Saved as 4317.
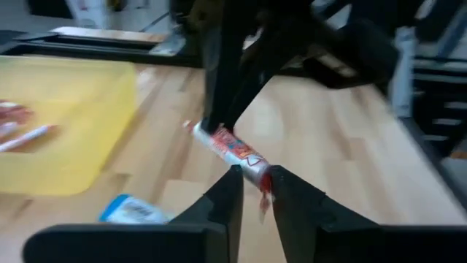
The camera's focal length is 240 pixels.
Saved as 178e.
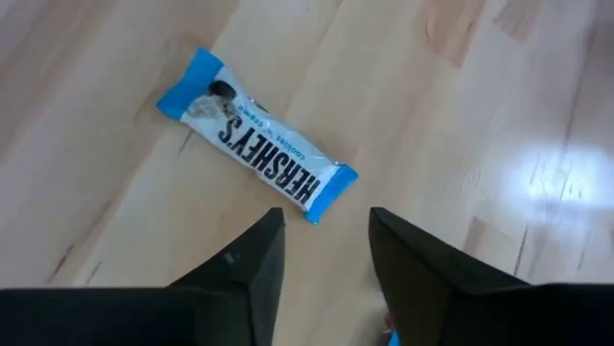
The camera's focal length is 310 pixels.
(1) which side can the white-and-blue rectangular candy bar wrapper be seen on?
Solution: left
